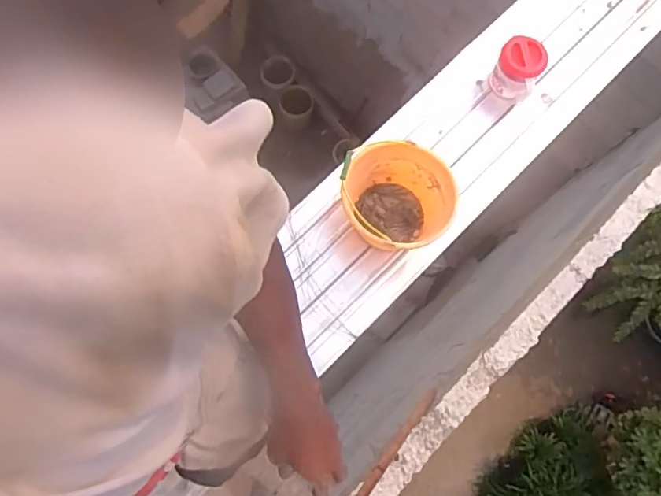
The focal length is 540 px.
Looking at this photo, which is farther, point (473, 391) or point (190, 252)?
point (473, 391)

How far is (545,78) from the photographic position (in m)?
1.640

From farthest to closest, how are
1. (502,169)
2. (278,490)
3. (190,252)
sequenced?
1. (502,169)
2. (278,490)
3. (190,252)

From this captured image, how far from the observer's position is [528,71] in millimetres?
1501

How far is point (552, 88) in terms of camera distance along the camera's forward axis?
5.365 ft

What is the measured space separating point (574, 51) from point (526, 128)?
1.014 feet

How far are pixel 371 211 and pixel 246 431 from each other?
3.367ft

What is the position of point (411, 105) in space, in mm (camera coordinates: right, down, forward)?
(243, -423, 1605)

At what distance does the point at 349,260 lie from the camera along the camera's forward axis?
150.8 cm

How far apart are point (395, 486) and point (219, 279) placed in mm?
1342

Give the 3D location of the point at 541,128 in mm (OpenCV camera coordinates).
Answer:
(639, -360, 1630)

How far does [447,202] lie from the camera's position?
1.475 metres

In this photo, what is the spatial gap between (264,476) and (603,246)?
112.8cm

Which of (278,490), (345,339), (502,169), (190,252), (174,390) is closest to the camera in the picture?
(190,252)

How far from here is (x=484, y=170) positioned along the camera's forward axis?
1628mm

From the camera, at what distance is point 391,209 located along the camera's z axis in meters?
1.535

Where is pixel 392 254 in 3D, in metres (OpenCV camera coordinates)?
(0.171, 0.019, 1.494)

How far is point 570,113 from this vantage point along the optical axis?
1.652m

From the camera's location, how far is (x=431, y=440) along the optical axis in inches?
55.87

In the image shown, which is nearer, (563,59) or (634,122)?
(563,59)

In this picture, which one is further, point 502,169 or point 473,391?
point 502,169

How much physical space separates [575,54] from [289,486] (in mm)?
1499
